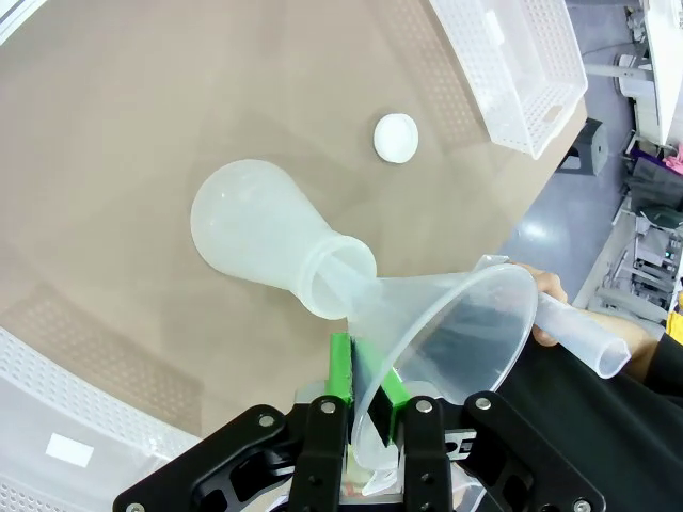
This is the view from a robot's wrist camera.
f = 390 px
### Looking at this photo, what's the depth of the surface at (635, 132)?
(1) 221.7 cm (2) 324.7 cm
2

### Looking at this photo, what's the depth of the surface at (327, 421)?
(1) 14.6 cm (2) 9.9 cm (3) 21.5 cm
2

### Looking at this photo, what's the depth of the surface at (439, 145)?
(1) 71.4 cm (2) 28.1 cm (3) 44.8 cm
3

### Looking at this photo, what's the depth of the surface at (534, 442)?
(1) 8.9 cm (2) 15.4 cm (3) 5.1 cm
1

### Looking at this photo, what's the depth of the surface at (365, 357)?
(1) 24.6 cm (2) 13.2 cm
2

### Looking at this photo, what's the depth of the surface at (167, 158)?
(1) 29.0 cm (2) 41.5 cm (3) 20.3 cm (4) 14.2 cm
1

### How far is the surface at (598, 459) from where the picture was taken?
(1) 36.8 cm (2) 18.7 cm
1

